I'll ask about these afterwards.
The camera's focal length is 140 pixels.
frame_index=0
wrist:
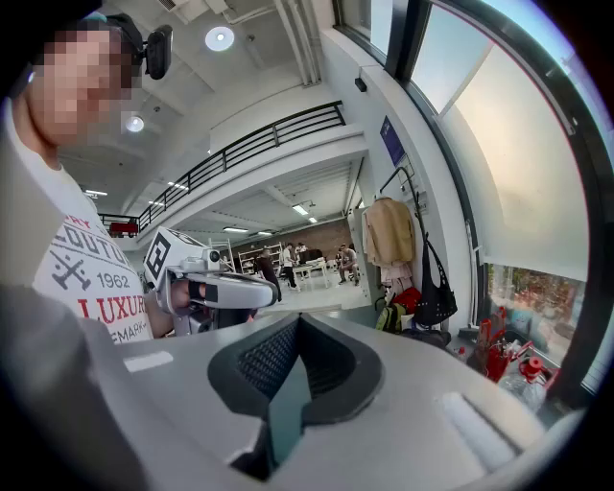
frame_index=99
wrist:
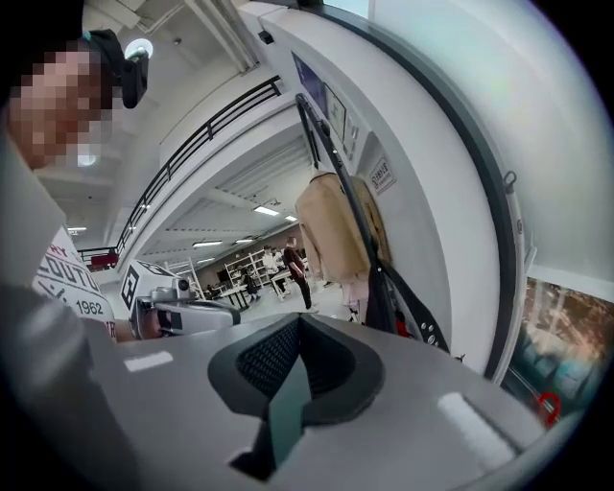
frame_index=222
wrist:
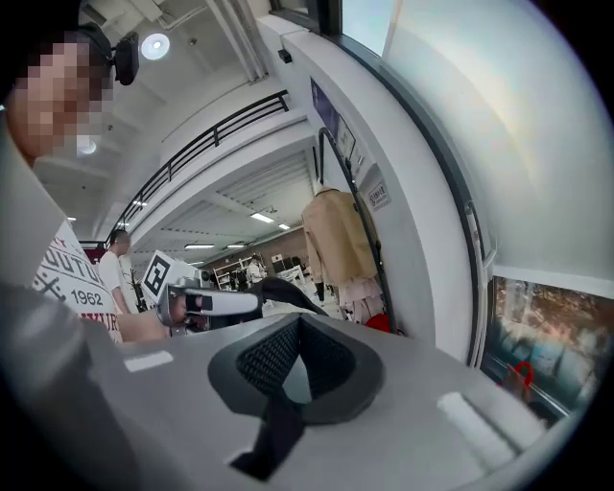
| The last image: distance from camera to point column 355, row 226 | 1.02 meters |
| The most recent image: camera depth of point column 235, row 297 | 0.17 meters |
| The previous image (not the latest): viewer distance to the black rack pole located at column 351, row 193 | 0.32 meters |
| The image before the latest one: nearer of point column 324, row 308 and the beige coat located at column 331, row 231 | The beige coat located at column 331, row 231 |
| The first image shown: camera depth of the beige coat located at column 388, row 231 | 1.49 meters |
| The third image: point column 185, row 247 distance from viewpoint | 3.94 meters |
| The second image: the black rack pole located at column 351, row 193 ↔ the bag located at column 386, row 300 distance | 0.27 meters |
